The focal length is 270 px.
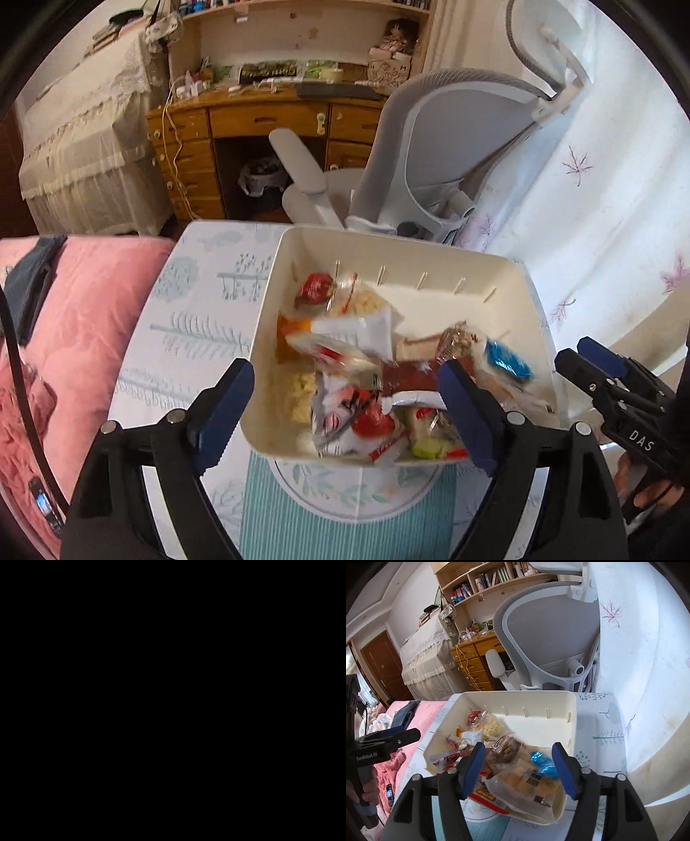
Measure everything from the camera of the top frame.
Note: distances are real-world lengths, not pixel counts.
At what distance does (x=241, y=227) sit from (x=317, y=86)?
0.77 meters

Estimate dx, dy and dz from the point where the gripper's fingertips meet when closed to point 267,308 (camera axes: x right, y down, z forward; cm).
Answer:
(-7.1, -2.0, 11.1)

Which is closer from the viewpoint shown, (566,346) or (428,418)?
(428,418)

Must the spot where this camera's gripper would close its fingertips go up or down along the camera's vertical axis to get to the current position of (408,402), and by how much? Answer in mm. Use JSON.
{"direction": "down", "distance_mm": 52}

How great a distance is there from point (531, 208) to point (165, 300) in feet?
2.01

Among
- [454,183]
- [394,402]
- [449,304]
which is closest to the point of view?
[394,402]

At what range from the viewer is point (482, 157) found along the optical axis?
0.52 m

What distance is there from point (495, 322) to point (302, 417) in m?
0.29

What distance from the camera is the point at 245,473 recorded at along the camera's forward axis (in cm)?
21.4

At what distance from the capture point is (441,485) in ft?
0.72

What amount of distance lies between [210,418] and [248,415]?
0.462 feet

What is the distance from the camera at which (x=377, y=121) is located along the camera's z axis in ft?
2.67

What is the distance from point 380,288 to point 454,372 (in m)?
0.27

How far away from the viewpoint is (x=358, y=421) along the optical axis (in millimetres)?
187

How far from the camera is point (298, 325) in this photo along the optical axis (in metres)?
0.28

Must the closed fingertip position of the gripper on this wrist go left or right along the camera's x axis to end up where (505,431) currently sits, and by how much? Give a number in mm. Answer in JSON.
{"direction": "right", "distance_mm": 53}

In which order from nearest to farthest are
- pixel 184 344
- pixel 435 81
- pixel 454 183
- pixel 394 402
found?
pixel 394 402, pixel 435 81, pixel 184 344, pixel 454 183

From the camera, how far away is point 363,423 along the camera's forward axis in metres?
0.19

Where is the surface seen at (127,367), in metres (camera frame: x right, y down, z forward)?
(-0.282, 0.099, 0.253)

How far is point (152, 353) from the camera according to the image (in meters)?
0.27

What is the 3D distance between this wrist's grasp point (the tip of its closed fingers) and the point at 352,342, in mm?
129

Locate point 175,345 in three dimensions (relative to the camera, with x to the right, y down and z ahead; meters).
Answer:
(-0.211, 0.067, 0.283)

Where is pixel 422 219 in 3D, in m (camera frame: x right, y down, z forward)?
(0.161, -0.150, 0.511)

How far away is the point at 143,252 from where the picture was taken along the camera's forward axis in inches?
20.34

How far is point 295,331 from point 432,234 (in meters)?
0.41

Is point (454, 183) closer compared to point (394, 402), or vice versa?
point (394, 402)

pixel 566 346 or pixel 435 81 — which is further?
pixel 566 346
